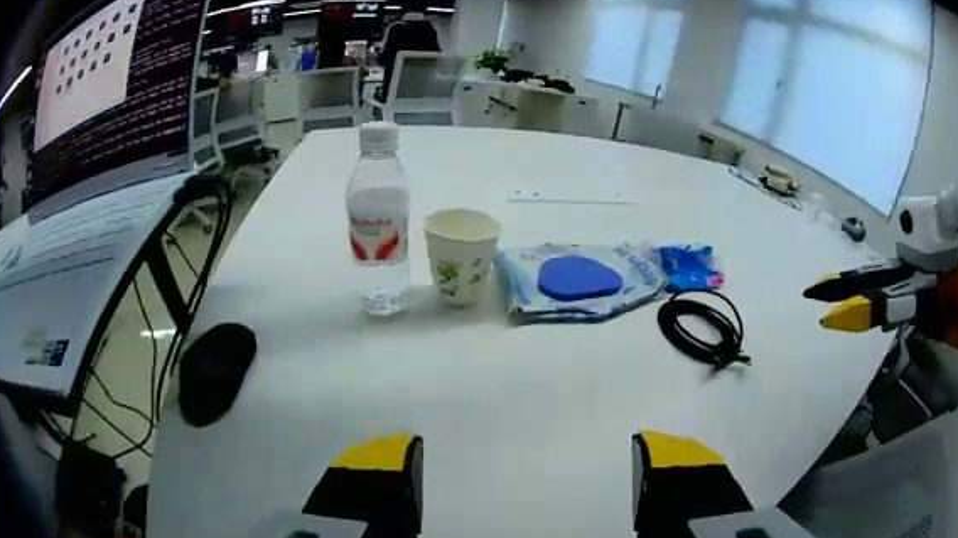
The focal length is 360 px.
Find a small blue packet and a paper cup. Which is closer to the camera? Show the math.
Small blue packet: at (690, 269), depth ≈ 49.5 cm
Paper cup: at (461, 255), depth ≈ 31.3 cm
Comparison: 31.3 < 49.5
Closer to the camera: paper cup
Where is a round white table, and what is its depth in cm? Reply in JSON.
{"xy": [535, 420], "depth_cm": 26.0}
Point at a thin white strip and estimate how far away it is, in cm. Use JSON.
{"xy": [564, 194], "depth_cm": 67.1}
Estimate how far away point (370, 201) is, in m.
0.26
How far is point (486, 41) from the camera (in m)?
5.33
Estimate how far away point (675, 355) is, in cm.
34.6
